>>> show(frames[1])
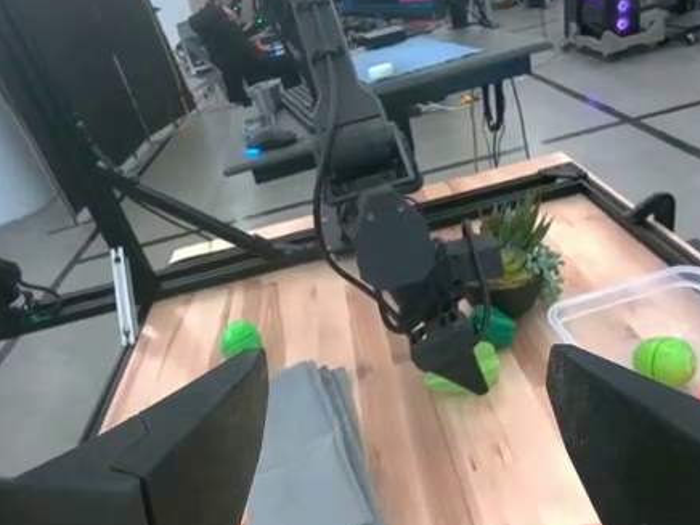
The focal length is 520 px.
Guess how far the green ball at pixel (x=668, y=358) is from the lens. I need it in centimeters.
46.0 cm
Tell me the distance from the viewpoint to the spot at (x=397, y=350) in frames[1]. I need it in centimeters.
62.0 cm
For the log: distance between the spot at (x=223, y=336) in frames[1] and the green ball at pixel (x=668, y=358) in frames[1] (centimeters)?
49.4 cm
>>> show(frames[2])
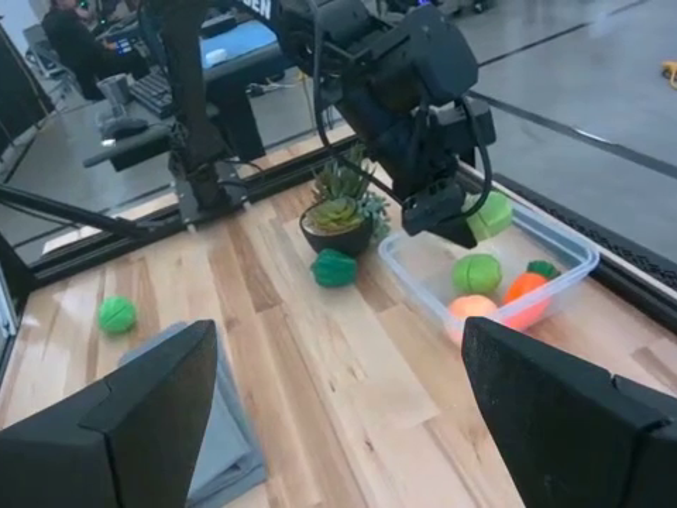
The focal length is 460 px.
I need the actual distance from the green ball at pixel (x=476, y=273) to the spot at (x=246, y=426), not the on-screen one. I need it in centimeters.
29.1 cm
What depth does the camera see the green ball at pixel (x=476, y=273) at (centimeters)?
51.5 cm
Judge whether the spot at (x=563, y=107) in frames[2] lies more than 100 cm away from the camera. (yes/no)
Yes
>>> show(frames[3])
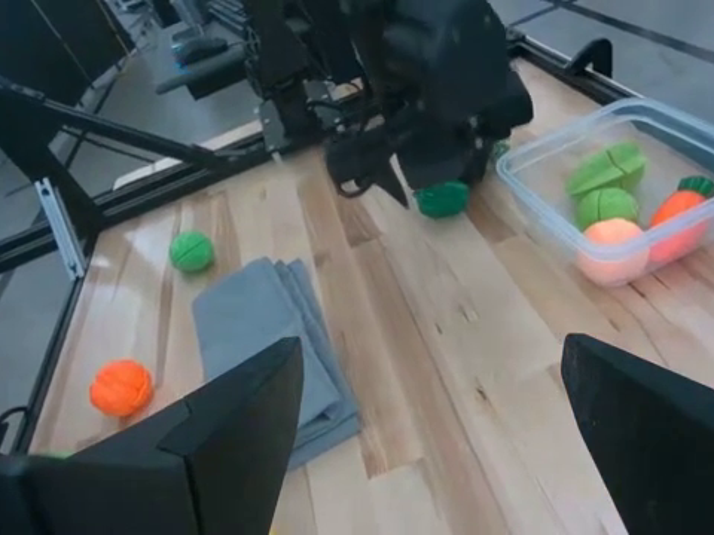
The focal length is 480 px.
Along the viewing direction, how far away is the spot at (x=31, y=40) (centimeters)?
399.7 cm
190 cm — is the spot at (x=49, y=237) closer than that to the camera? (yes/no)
Yes
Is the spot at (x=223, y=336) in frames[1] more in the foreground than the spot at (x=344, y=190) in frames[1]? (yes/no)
No
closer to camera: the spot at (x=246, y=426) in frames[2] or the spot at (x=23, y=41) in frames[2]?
The spot at (x=246, y=426) in frames[2]
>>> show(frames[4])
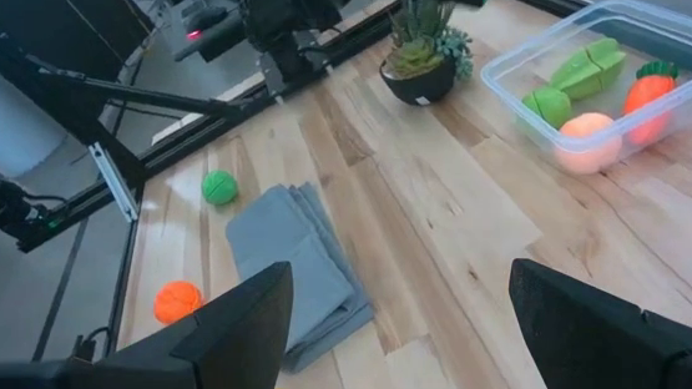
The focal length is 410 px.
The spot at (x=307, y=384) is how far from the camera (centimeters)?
36.2 cm
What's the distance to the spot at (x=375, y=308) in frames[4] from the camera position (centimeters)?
38.3 cm
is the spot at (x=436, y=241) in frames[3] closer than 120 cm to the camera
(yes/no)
Yes
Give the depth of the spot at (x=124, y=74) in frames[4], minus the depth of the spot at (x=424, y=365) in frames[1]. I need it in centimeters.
432.6 cm
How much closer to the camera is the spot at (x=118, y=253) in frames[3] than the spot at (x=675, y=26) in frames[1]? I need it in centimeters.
361.4 cm
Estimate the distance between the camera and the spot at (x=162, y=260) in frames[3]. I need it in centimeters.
66.2 cm
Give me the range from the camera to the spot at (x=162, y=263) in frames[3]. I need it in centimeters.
65.6 cm
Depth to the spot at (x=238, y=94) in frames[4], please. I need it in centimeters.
83.8 cm
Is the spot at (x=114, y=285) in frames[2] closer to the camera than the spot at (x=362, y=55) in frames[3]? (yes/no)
No
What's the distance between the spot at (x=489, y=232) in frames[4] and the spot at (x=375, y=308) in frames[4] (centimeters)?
13.1 cm
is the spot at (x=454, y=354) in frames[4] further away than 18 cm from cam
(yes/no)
Yes
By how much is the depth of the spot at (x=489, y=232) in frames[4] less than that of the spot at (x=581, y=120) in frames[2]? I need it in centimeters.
218.9 cm
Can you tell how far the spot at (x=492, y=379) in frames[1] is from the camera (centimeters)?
53.0 cm
